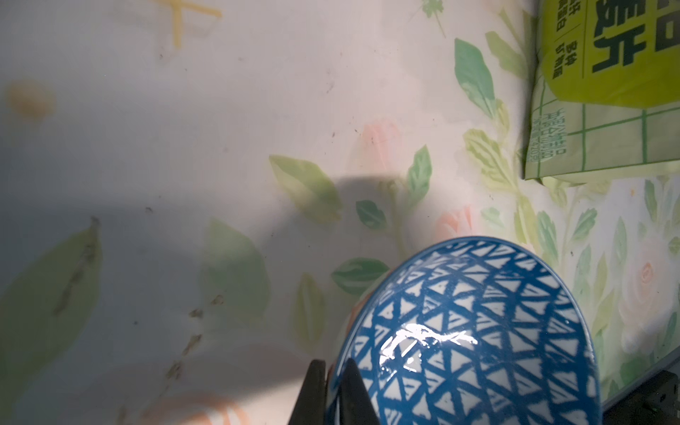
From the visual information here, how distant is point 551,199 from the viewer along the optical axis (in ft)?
0.648

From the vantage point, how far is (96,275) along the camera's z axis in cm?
9.1

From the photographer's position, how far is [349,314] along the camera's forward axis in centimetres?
13.0

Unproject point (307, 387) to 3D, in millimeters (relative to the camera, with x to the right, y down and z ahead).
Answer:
(-7, 43, 68)

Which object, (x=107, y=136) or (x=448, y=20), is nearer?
(x=107, y=136)

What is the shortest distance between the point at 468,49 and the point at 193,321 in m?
0.218

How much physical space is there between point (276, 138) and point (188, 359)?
0.328ft

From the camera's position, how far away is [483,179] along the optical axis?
6.57 inches

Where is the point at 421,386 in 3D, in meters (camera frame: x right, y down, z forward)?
(0.045, 0.077, 0.121)

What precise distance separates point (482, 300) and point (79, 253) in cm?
17.6

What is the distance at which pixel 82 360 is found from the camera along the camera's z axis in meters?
0.090

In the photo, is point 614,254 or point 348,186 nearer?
point 348,186

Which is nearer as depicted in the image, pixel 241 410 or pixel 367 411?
pixel 367 411

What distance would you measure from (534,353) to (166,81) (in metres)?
0.207

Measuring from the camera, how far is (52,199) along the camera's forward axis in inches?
3.35

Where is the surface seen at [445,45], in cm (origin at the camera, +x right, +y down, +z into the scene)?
(7.1, -10.7, 15.0)

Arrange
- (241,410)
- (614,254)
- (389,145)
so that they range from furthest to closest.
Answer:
1. (614,254)
2. (389,145)
3. (241,410)

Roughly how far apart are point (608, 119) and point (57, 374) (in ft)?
0.958

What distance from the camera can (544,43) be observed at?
175mm

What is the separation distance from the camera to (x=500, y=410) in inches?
4.78

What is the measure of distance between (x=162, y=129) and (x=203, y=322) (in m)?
0.078

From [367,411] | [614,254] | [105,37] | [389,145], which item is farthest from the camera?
[614,254]

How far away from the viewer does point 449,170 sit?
0.155 metres
